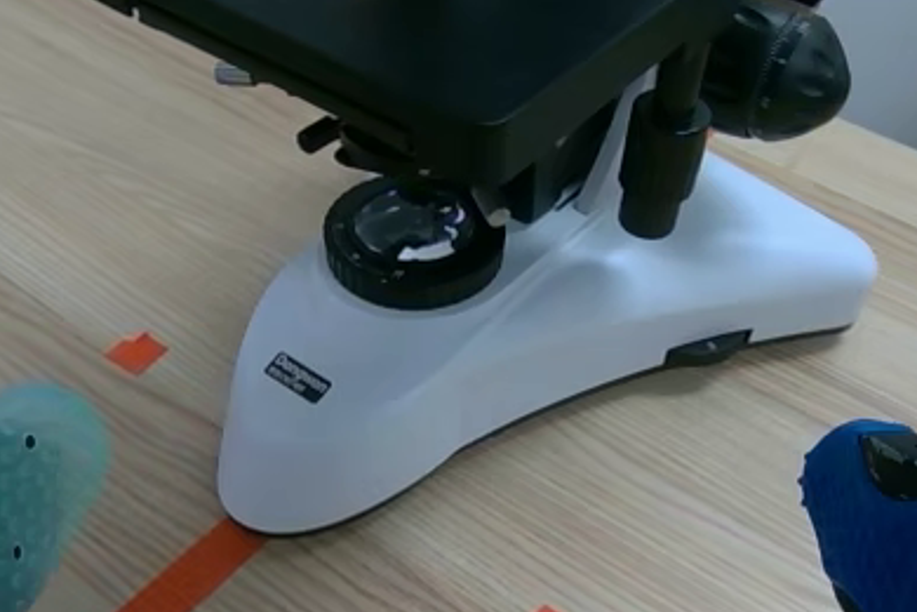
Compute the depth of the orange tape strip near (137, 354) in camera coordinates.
39.7 centimeters
